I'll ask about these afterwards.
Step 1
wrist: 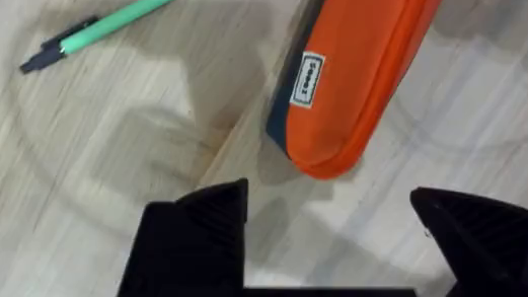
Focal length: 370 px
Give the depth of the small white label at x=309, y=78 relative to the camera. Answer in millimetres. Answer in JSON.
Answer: {"estimate_mm": 259}
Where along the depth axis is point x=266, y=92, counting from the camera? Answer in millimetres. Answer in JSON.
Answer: {"estimate_mm": 302}
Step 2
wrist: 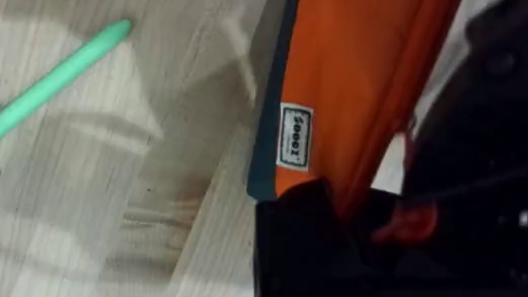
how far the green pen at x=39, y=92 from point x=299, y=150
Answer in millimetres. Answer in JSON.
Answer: {"estimate_mm": 142}
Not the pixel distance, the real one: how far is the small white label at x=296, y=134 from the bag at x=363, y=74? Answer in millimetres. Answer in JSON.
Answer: {"estimate_mm": 46}
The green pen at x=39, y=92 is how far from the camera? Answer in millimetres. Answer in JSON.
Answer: {"estimate_mm": 192}
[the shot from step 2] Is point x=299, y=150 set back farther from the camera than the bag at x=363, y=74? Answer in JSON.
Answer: {"estimate": true}
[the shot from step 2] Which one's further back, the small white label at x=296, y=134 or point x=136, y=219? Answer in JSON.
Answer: {"estimate": "point x=136, y=219"}
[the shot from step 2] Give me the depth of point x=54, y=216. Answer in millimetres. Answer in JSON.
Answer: {"estimate_mm": 216}
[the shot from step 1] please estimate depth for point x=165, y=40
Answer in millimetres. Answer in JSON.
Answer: {"estimate_mm": 276}
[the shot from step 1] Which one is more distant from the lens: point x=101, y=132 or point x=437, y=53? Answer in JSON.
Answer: {"estimate": "point x=437, y=53"}
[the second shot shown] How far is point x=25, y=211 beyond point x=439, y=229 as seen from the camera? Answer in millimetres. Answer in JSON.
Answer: {"estimate_mm": 70}
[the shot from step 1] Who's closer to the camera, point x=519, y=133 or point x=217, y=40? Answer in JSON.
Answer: {"estimate": "point x=217, y=40"}
